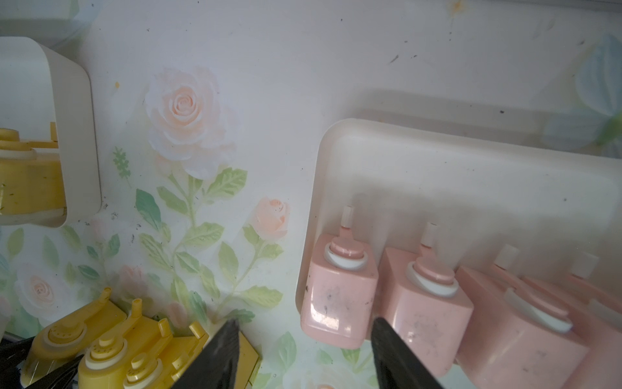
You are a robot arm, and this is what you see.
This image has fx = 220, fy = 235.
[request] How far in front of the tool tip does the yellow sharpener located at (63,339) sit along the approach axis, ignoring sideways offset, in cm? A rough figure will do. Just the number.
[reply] 9
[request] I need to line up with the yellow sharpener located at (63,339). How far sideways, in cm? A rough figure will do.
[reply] left by 28
